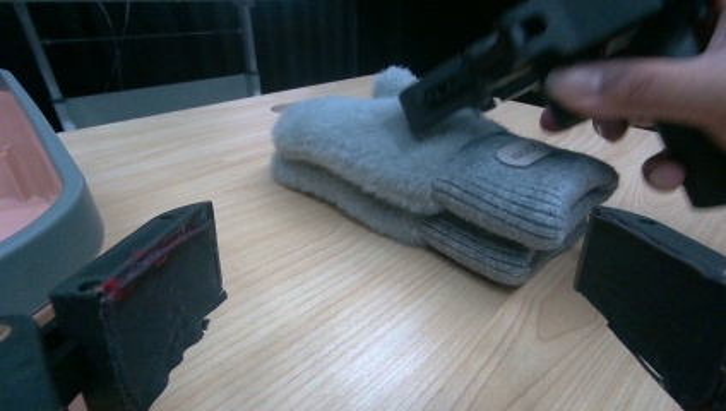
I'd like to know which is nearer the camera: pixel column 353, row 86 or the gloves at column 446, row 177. The nearer one is the gloves at column 446, row 177.
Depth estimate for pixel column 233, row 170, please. Roughly 318 mm from the viewpoint.
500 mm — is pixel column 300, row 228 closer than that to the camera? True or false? true
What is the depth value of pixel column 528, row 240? The depth is 165 mm.
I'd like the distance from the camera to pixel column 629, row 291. Looks like 77 mm.
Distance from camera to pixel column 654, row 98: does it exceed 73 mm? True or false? true
